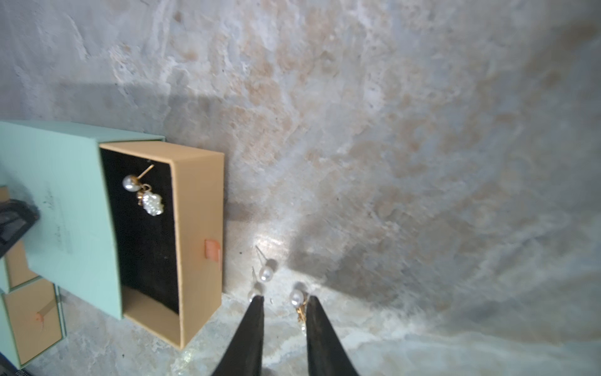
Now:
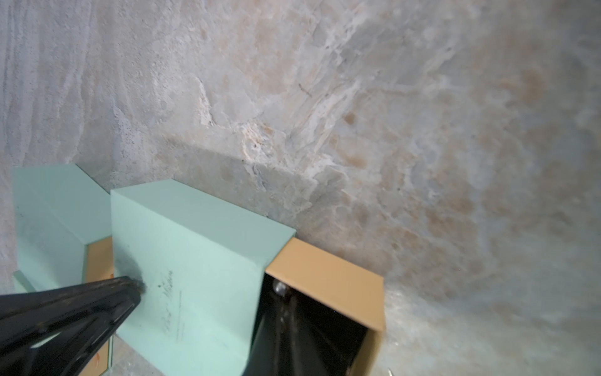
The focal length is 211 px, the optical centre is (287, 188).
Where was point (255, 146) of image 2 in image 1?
[122, 66]
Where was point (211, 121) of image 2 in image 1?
[87, 54]
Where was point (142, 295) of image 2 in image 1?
[38, 220]
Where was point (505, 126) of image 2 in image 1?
out of view
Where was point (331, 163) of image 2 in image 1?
[175, 63]
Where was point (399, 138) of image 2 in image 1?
[213, 23]
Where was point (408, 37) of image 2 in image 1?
out of view
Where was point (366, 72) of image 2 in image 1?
out of view
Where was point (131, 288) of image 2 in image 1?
[20, 208]
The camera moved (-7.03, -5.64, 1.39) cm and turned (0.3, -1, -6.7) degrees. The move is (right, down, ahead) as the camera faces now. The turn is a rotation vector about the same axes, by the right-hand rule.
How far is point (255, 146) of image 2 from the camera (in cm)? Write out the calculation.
Match in image 1: (122, 66)
Lens distortion: small, but non-square pixels can throw off triangulation
Estimated depth ≈ 11.2 cm
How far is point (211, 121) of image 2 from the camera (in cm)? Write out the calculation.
Match in image 1: (87, 54)
Lens distortion: small, but non-square pixels can throw off triangulation
Estimated depth ≈ 12.0 cm
